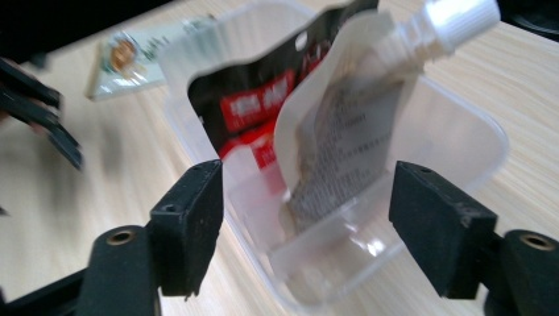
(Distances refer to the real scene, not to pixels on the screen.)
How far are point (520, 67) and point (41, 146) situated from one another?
0.54 meters

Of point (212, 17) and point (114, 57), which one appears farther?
point (212, 17)

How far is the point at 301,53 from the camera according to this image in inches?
5.61

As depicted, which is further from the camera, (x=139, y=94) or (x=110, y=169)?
(x=139, y=94)

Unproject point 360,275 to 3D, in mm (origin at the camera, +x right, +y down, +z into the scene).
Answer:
(56, 81, 196)

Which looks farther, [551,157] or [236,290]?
[551,157]

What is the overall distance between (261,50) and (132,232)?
0.870ft

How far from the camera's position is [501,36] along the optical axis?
0.33 meters

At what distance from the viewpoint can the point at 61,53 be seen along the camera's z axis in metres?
0.45

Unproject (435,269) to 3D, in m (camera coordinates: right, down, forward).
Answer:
(0.042, 0.030, 0.077)

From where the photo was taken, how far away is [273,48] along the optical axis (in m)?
0.13

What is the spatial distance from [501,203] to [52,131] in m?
0.38

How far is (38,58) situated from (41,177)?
0.837 ft

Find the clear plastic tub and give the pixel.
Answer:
[462, 141]

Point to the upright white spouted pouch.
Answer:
[343,132]

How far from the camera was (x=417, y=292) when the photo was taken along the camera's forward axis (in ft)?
0.62

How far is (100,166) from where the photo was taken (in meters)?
0.30

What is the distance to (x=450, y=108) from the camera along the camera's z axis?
0.17 metres

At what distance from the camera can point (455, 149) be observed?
0.592 feet
